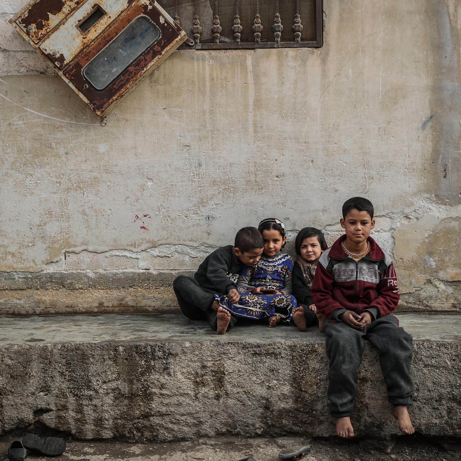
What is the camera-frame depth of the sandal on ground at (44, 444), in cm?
268.2
